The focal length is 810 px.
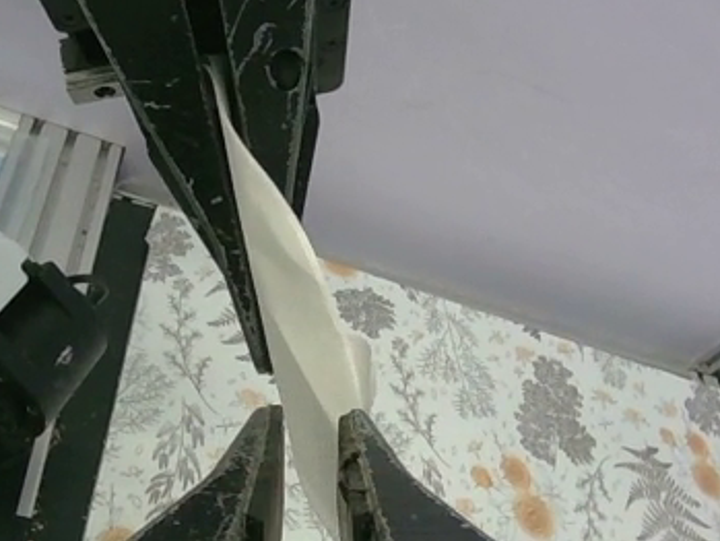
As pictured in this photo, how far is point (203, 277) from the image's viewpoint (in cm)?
67.9

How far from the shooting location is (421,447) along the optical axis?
2.188ft

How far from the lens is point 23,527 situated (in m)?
0.48

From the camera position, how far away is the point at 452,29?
2.158ft

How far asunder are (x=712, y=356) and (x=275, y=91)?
91.7cm

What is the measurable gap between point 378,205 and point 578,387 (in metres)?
0.27

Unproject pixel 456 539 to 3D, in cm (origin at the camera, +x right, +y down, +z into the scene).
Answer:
(1.0, 2.9, 8.6)

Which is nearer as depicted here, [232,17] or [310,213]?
[232,17]

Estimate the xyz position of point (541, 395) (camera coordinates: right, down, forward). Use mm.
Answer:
(173, 120, 774)

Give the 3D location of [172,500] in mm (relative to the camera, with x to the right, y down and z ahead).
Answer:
(-129, 158, 539)

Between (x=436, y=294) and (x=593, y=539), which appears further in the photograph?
(x=436, y=294)

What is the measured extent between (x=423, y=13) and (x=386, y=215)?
0.21m

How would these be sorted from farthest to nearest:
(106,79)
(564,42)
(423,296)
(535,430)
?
(423,296) > (535,430) > (564,42) > (106,79)

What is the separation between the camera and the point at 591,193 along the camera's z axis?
2.582ft

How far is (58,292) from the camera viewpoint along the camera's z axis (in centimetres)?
43.0

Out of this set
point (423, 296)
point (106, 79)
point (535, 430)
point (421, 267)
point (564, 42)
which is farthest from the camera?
point (421, 267)

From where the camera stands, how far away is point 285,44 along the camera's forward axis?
17.4cm

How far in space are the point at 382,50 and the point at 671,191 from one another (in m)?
0.32

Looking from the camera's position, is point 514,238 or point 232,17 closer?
point 232,17

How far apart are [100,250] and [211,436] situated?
0.18 m

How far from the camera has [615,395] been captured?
2.701 feet

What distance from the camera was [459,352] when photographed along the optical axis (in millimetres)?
760

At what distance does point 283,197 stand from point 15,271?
29.1 centimetres
